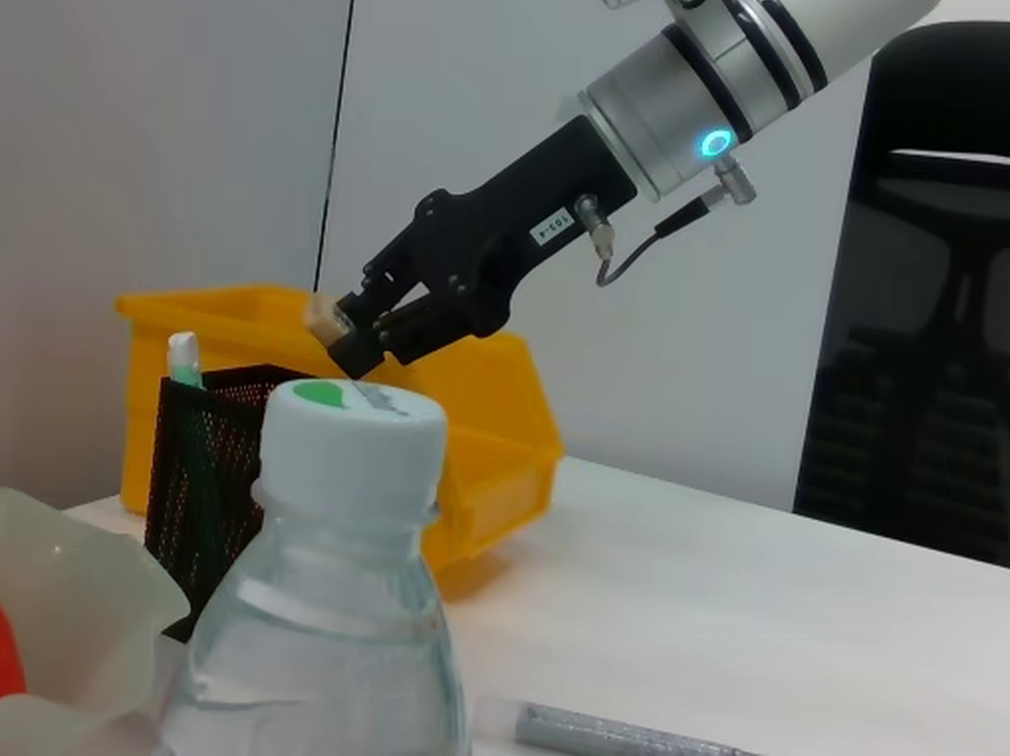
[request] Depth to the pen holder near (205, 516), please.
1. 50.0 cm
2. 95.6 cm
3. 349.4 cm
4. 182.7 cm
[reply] 1
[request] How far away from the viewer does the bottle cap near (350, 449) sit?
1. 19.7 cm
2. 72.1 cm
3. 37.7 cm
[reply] 1
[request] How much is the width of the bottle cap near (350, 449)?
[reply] 3.1 cm
